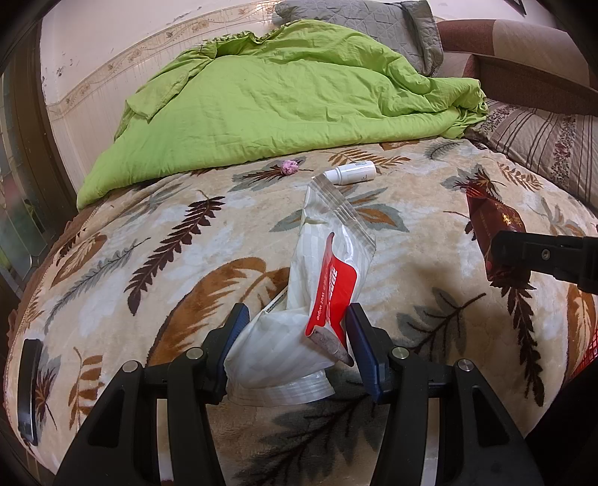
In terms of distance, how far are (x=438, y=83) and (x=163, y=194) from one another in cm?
75.5

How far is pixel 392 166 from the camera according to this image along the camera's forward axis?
357 mm

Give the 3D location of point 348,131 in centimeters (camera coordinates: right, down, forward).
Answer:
(11.3, -26.4, 45.8)

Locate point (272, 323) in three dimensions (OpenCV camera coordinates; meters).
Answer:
(-0.010, 0.028, 0.084)

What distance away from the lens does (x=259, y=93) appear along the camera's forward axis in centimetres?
48.7

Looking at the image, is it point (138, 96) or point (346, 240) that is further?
point (138, 96)

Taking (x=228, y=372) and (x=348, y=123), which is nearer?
(x=228, y=372)

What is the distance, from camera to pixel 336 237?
0.129 metres

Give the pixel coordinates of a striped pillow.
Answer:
[541,149]

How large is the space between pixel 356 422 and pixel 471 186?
37.4cm

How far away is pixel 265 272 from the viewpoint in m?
0.208

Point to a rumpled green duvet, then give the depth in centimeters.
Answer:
[284, 97], 49.0 centimeters

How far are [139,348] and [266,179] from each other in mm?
325

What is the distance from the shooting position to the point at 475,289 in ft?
0.489

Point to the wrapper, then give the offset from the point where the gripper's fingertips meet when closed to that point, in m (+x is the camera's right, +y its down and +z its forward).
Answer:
(493, 224), offset (0.119, -0.050, -0.029)

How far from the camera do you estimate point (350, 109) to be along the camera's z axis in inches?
20.10

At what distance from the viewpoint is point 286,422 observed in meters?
0.107

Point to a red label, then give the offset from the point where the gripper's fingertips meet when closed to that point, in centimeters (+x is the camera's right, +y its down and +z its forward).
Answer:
(328,268), offset (1.4, -2.6, -2.6)

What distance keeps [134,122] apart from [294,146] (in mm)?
489

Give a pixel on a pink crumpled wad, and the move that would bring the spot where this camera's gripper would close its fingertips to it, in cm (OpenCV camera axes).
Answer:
(289, 166), offset (-1.5, -17.5, 24.5)

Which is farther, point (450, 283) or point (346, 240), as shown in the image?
point (450, 283)

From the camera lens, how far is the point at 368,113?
1.728ft

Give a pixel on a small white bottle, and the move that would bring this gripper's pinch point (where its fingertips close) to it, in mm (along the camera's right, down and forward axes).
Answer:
[351,172], offset (79, -147, 188)
